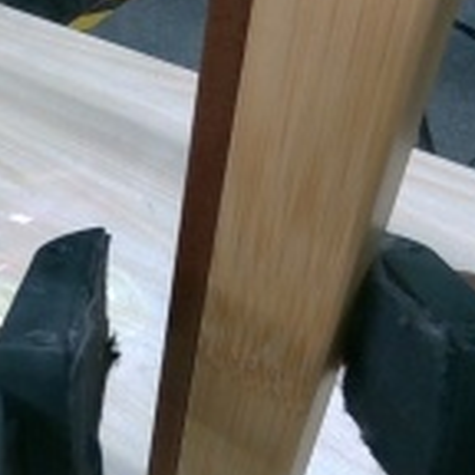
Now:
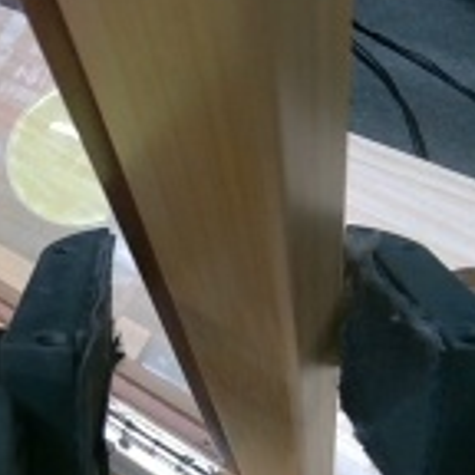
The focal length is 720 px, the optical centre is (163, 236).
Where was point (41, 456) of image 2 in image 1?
on the gripper
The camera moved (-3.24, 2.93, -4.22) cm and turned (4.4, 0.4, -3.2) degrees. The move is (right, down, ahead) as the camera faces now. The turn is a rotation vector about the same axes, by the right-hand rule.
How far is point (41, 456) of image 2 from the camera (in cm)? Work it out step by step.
In image 1: it moves with the camera, so can't triangulate
Depth by eye ≈ 7.4 cm
